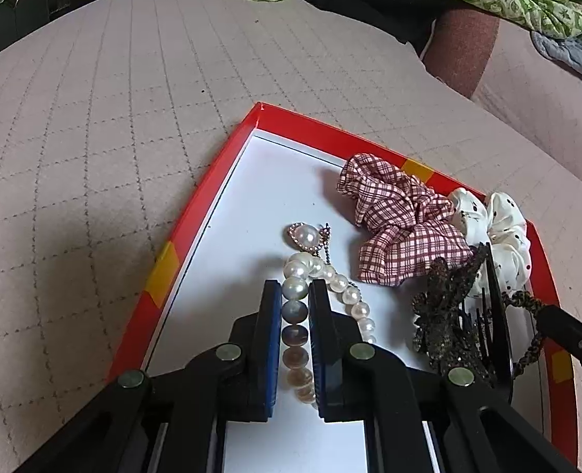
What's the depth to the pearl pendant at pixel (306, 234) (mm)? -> 170
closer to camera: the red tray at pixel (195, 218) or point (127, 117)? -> red tray at pixel (195, 218)
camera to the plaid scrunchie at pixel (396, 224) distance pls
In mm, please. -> 171
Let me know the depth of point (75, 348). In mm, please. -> 114
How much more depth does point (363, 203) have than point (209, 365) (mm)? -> 101
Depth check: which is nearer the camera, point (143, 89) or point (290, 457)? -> point (290, 457)
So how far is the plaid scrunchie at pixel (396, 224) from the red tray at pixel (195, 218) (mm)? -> 107
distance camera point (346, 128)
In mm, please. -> 266
